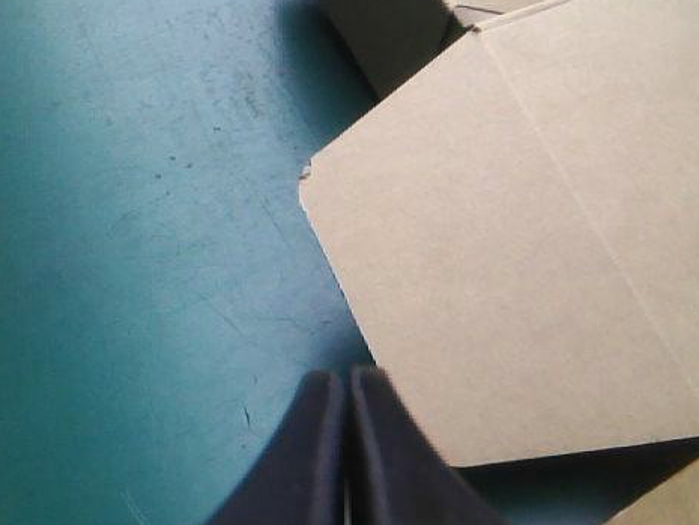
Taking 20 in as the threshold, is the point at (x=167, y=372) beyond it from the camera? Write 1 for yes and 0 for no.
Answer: 0
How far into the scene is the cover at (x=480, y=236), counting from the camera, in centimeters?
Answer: approximately 24.3 cm
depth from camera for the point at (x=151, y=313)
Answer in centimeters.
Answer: approximately 33.7 cm
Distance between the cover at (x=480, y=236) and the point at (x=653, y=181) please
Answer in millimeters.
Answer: approximately 60 mm
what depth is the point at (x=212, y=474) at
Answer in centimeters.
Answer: approximately 30.1 cm
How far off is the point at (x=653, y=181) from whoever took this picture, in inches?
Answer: approximately 9.7 in
